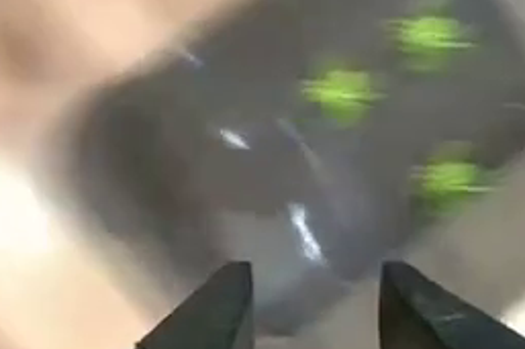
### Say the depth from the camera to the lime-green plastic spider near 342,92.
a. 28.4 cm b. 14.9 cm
a.

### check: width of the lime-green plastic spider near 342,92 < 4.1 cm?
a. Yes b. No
a.

